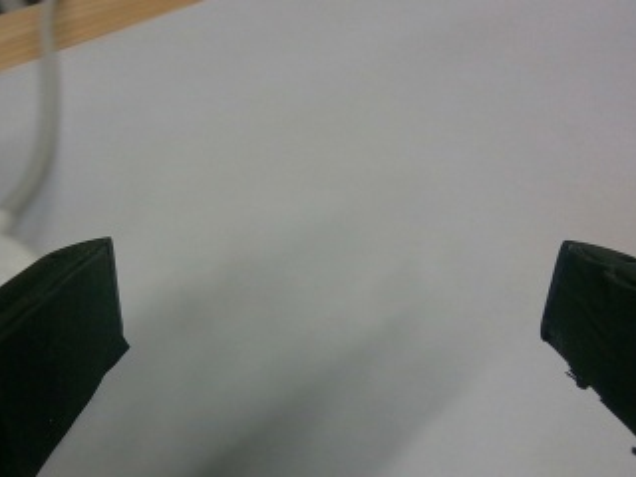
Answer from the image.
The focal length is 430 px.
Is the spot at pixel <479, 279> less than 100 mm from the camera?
No
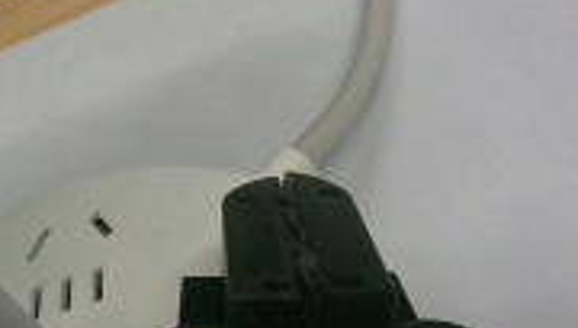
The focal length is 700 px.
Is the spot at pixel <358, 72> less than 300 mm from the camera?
Yes
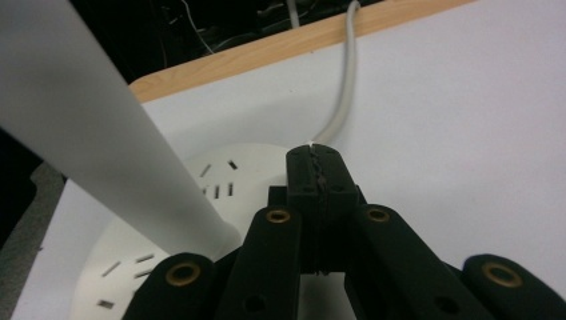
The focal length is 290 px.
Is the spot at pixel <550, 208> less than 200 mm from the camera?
Yes
